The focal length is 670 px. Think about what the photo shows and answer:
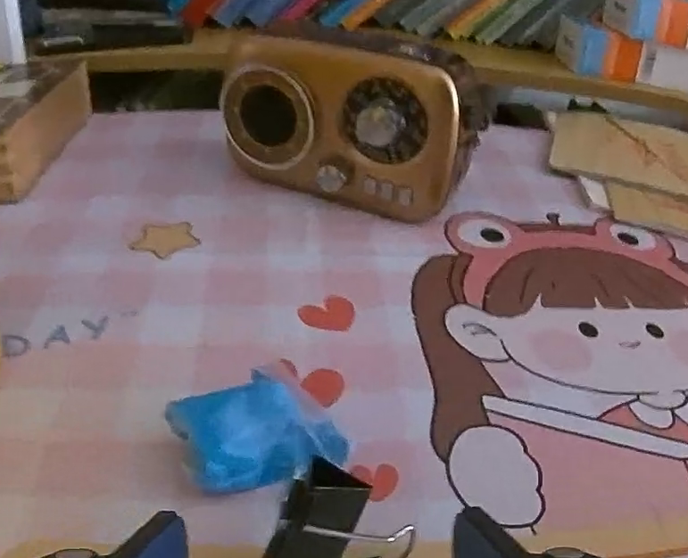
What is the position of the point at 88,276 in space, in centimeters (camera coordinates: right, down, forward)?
(-12.0, -0.3, 29.9)

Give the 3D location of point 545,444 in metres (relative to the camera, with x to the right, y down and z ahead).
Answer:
(0.074, 0.059, 0.232)

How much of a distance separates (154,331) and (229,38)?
31.8cm

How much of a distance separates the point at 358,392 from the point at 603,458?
96 mm

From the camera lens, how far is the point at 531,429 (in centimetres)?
23.7

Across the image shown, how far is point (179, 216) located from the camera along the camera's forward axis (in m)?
0.35

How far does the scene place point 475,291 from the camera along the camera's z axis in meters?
0.31

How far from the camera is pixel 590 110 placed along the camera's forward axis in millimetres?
503

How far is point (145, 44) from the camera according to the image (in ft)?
1.59

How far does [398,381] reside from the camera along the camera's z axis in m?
0.25

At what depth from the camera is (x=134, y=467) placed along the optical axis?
211 mm

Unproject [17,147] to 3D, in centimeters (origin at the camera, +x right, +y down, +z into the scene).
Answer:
(-18.8, -8.1, 35.1)

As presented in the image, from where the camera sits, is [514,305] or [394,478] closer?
[394,478]

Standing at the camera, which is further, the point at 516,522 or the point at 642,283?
the point at 642,283

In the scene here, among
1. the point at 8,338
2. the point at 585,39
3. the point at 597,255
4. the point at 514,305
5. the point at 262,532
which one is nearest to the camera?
the point at 262,532

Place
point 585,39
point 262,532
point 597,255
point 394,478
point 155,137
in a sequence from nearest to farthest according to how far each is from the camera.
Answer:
point 262,532 < point 394,478 < point 597,255 < point 155,137 < point 585,39

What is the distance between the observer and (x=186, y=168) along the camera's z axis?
1.295 ft

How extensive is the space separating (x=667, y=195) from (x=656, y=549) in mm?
274

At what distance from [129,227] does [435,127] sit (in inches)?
6.42

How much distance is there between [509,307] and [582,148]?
202 mm

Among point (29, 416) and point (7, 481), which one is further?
point (29, 416)

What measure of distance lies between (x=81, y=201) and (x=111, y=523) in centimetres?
22.0

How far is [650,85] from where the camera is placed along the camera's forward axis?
1.650 ft
